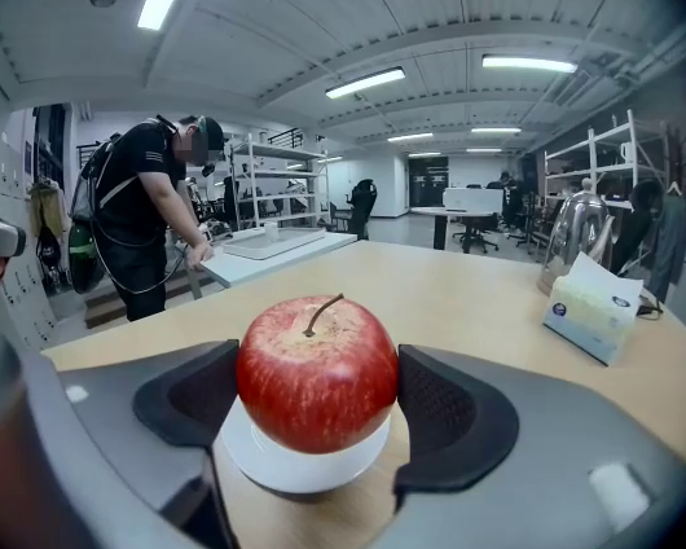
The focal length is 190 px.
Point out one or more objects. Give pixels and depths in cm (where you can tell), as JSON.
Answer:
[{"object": "small white plate", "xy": [293, 469]}, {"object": "red apple", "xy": [317, 373], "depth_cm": 6.8}]

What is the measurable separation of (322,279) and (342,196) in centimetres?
558.1

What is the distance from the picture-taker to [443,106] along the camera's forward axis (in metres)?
3.046

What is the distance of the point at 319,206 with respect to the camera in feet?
14.121

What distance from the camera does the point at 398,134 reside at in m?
4.483

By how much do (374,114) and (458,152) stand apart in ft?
9.525

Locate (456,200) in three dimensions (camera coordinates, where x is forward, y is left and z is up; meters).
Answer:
(1.962, -1.281, 0.792)

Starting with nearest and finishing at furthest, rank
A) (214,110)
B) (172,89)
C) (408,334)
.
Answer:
1. (408,334)
2. (172,89)
3. (214,110)

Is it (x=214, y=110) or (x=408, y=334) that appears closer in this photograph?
(x=408, y=334)

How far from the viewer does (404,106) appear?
9.919 feet

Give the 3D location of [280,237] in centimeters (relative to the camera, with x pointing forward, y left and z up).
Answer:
(77.2, 25.9, 15.1)

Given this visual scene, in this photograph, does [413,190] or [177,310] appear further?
[413,190]

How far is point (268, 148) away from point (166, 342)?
3.249 m

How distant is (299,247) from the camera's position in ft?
2.245

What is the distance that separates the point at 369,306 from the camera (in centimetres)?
34.4

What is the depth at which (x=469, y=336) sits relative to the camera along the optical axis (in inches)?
10.02

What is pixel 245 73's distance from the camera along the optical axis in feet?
5.447

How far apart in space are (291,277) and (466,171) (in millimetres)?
6326
